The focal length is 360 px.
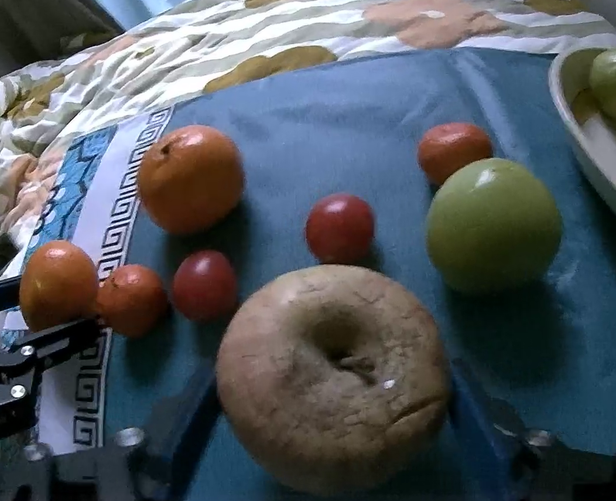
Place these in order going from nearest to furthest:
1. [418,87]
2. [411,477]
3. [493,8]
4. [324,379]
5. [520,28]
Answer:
[324,379]
[411,477]
[418,87]
[520,28]
[493,8]

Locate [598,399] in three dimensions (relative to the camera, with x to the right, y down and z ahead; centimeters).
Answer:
(12.1, 6.1, 10.3)

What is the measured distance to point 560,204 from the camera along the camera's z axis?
0.496 ft

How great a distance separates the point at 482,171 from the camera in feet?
0.39

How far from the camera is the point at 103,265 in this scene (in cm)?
20.5

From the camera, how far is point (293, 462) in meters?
0.08

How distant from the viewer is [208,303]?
0.15 m

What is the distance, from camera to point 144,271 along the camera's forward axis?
0.542 feet

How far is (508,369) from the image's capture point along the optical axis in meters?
0.12

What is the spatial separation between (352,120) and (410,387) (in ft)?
0.58

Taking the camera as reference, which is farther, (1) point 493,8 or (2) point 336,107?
(1) point 493,8

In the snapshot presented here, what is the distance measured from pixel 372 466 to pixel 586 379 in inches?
4.19

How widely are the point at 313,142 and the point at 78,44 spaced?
155.8cm

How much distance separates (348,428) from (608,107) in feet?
0.78

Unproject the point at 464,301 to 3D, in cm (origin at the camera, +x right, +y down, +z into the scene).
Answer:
(6.7, 2.1, 14.2)

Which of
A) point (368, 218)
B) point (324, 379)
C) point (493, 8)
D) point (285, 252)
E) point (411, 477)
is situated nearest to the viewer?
point (324, 379)

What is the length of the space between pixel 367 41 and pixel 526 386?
0.65 meters

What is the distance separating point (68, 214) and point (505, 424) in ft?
1.00

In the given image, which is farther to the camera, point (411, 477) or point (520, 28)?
point (520, 28)

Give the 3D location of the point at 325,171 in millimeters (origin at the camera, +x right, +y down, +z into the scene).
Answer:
(10, -44, 197)

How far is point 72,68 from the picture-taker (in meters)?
0.87

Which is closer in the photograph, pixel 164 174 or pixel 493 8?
pixel 164 174

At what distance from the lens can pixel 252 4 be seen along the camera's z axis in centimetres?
81.6
